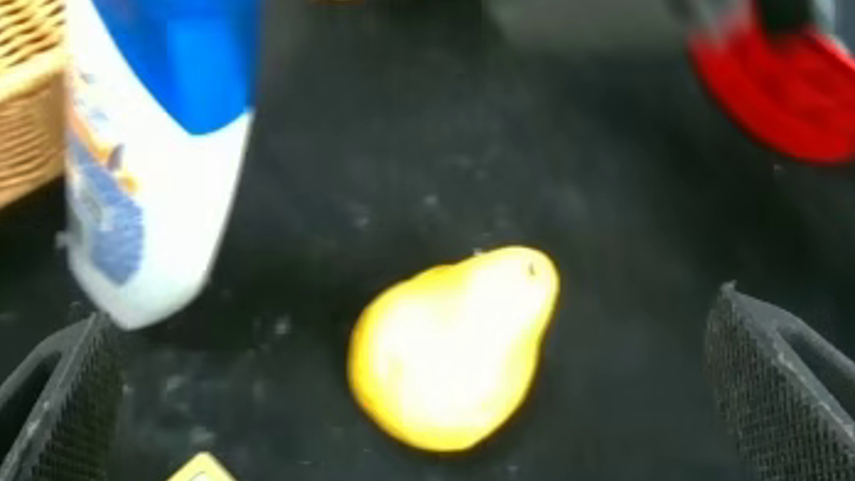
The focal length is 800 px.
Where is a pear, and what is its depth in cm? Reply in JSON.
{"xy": [448, 332], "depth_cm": 27.8}
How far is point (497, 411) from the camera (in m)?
0.29
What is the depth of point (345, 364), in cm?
32.3
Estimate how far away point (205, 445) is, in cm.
29.3
